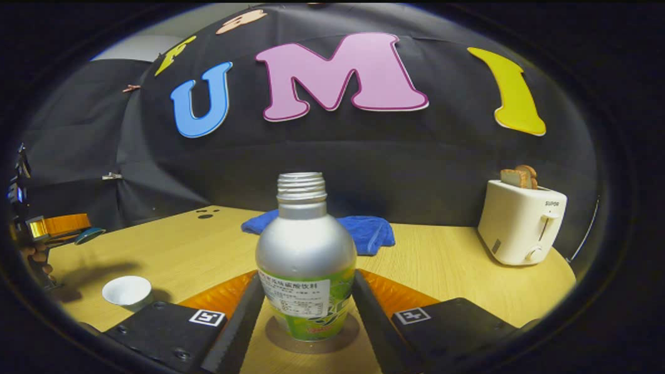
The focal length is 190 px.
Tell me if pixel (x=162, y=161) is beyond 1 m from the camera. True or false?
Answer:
false
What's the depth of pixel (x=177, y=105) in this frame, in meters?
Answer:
0.41 m from the camera.
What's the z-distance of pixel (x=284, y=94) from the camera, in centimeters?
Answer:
Its depth is about 37 cm.
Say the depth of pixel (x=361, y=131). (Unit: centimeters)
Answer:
Estimated at 38 cm.
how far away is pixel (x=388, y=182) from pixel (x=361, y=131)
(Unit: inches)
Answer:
They're about 5 in apart.
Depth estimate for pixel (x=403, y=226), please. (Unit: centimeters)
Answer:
The depth is 42 cm.
